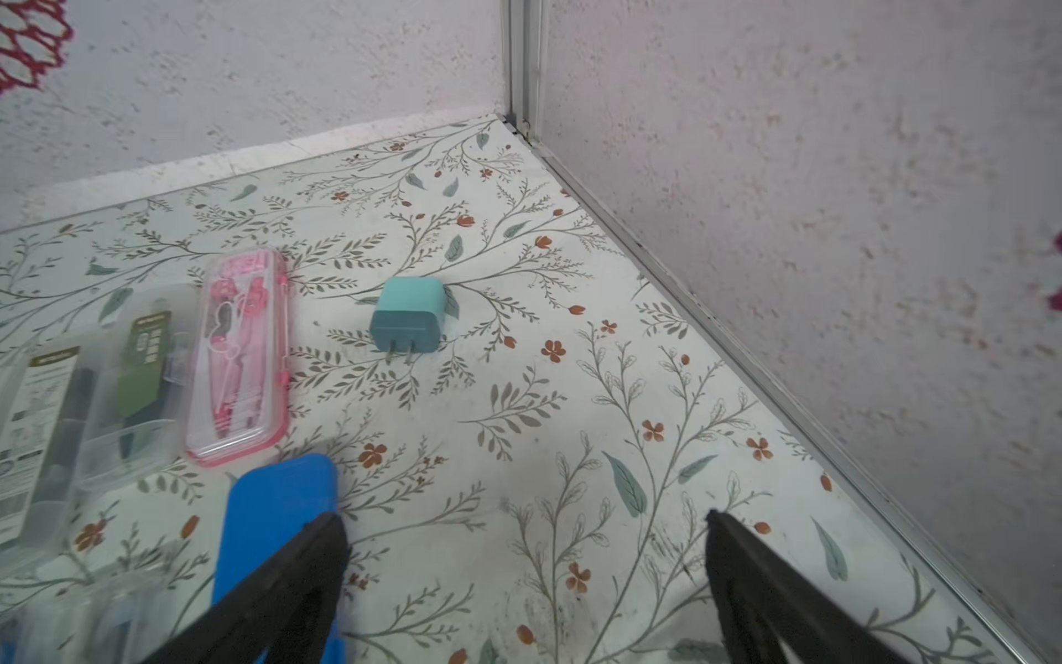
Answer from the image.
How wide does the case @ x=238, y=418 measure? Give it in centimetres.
6.0
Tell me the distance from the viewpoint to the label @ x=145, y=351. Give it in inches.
9.3
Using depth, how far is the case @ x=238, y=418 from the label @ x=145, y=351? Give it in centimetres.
8.4
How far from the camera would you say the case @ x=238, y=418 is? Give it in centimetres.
21.7
